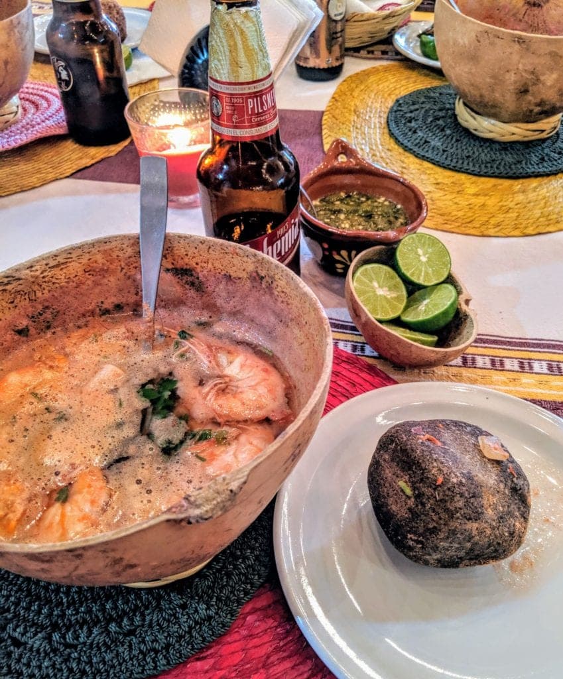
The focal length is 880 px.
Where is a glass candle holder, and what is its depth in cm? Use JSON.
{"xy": [172, 136], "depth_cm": 63.8}
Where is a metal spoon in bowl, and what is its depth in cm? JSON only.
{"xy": [151, 234], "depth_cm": 46.1}
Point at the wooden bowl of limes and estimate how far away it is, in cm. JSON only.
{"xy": [411, 303], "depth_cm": 53.1}
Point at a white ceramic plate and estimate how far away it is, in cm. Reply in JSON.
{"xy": [130, 18], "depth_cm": 86.8}
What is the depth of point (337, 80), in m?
0.82
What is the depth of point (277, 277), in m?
0.44
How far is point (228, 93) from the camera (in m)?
0.49
